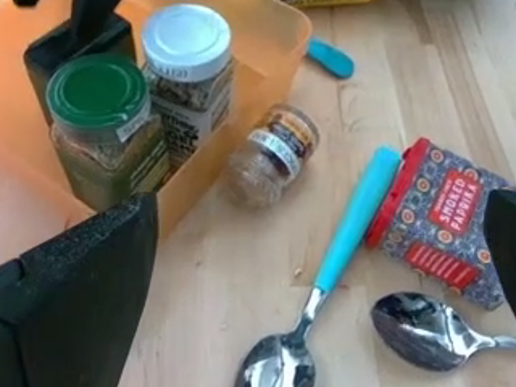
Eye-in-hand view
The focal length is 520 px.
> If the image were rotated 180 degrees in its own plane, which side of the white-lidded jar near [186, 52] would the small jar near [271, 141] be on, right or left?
left
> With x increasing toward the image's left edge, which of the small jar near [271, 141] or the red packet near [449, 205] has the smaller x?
the red packet
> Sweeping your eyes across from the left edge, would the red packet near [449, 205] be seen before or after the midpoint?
after
